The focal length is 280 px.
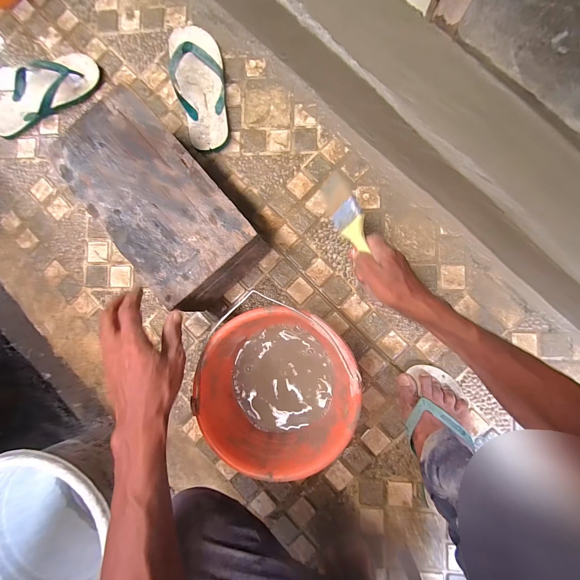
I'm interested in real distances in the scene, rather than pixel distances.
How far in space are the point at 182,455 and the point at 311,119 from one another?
2.394 feet

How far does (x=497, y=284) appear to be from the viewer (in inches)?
21.13

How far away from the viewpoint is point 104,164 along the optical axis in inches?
18.14

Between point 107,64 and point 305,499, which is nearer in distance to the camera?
point 305,499

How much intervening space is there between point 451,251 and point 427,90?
277 millimetres

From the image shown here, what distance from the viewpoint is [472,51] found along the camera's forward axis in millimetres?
426

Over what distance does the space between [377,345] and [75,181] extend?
0.595 m

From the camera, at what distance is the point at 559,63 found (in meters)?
0.361

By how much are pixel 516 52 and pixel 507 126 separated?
0.090 meters

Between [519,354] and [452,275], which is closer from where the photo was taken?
[519,354]

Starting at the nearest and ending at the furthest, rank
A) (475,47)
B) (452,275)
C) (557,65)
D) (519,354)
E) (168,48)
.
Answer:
(519,354) → (557,65) → (475,47) → (452,275) → (168,48)

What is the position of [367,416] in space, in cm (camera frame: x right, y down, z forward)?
(14.8, 24.2, 54.4)

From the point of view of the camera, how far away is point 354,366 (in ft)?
1.308

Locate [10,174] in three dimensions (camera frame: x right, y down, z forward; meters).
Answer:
(-0.604, -0.251, 0.616)

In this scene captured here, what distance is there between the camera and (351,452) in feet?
1.790

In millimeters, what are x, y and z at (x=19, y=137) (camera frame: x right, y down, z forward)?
(-582, -329, 614)

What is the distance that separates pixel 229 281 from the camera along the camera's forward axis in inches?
20.97

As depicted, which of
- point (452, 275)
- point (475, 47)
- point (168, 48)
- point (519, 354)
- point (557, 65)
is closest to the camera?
point (519, 354)

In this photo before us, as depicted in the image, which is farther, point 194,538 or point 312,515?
point 312,515

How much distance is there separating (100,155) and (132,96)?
4.32 inches

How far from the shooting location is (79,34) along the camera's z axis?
616mm

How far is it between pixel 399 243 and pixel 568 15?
338 millimetres

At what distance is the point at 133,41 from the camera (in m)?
0.611
